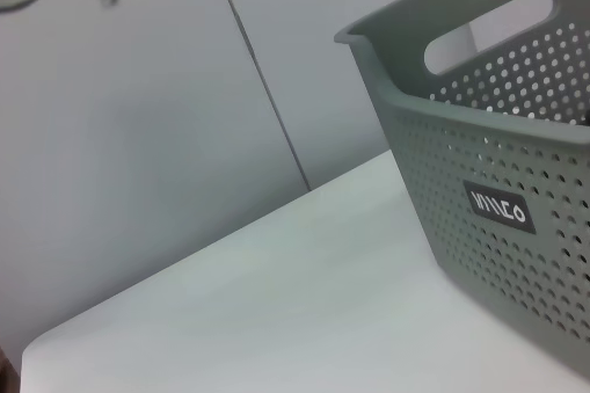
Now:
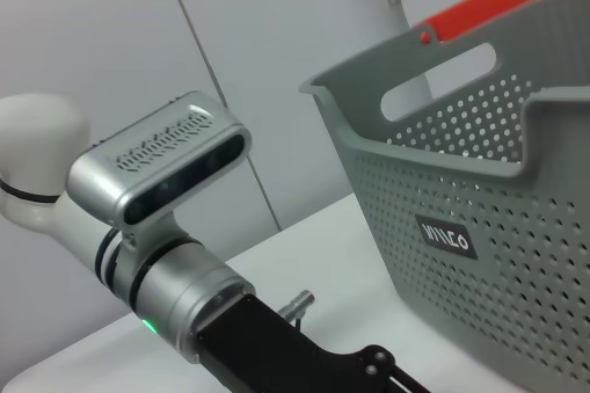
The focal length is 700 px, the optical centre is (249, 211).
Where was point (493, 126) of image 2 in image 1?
[547, 80]
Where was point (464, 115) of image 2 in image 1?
[515, 68]
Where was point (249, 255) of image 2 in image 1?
[279, 216]
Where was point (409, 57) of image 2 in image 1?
[457, 3]
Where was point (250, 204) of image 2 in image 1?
[279, 162]
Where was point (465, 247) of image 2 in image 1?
[521, 219]
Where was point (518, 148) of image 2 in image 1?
[573, 105]
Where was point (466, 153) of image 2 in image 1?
[516, 110]
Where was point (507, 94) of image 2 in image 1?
[563, 45]
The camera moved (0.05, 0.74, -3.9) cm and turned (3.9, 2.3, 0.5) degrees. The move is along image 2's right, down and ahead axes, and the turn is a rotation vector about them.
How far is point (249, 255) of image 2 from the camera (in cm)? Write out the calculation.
Same point in image 1: (279, 216)
Lens distortion: small
With the camera's turn undone = (279, 216) rotated by (-3.9, -2.3, -0.5) degrees = (251, 264)
Parallax in y = 264 − 255 = 9 px, too small to triangulate
Depth by eye ≈ 82.6 cm
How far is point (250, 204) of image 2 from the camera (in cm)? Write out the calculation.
Same point in image 1: (279, 162)
Lens distortion: small
With the camera's turn undone = (279, 162) rotated by (-3.9, -2.3, -0.5) degrees = (251, 210)
Parallax in y = 210 − 204 = 6 px, too small to triangulate
Depth by eye ≈ 87.6 cm
